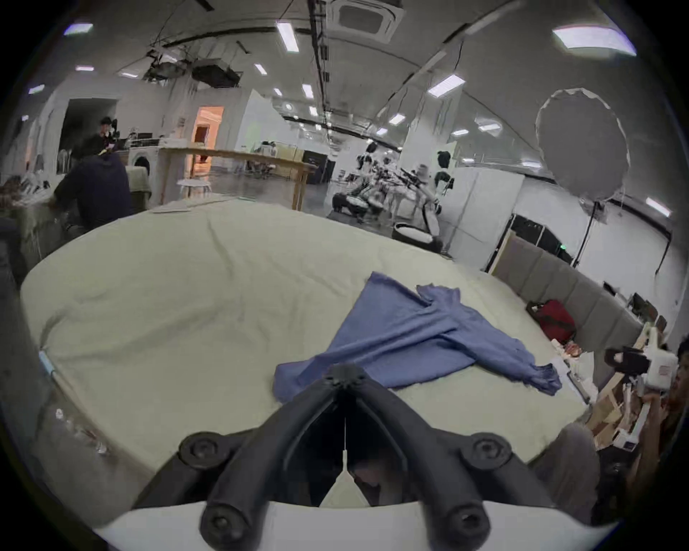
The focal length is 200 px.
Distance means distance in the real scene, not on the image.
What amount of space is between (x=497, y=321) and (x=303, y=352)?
691 mm

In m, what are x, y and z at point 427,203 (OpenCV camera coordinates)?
(1.119, -0.983, 2.511)

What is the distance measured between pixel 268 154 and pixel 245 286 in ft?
20.93

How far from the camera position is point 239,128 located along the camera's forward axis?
15.846 ft

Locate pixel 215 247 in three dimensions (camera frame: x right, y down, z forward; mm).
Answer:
(-341, -75, 466)

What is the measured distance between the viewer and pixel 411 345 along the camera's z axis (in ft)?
1.16

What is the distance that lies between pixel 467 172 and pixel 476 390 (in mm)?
4100

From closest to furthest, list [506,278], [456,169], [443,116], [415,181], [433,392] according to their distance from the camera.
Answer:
[433,392] → [506,278] → [415,181] → [456,169] → [443,116]

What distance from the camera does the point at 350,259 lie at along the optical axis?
25.97 inches

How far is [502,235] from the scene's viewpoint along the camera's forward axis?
2.32 metres

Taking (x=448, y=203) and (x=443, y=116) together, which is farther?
(x=443, y=116)

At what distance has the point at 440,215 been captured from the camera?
383.4 cm

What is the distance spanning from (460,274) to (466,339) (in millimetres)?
654

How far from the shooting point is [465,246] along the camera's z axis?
301.5 centimetres

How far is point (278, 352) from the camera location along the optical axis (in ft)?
0.88

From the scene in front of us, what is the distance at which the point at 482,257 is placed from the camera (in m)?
2.61

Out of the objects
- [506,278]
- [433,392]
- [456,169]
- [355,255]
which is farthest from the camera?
[456,169]

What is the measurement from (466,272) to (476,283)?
0.539 feet

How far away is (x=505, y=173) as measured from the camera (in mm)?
2218

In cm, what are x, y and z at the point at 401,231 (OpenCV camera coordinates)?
(76.2, -60.6, 264.6)

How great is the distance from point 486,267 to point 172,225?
11.090 ft

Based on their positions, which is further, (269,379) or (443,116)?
(443,116)

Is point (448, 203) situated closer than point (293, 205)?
No
